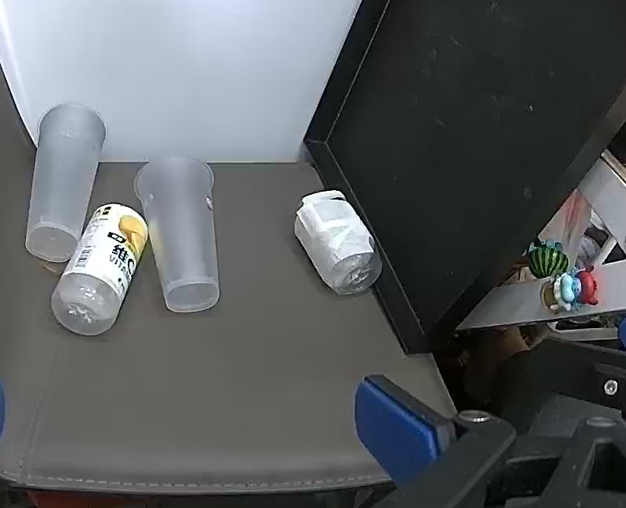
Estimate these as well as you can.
From the viewpoint of this photo, the yellow-labelled bottle @ 102,268 is 50 cm away.
Relative to the camera, the black tray @ 496,94 sits at a depth of 52 cm.
The distance from the grey chair seat @ 188,410 to the black tray @ 496,94 is 40 cm.
The spot at 572,248 is at a depth of 51 cm.
Relative to the camera, the grey chair seat @ 188,410 sits at a depth of 48 cm.
In this image, the depth of the spot at 527,244 is roughly 50 cm.
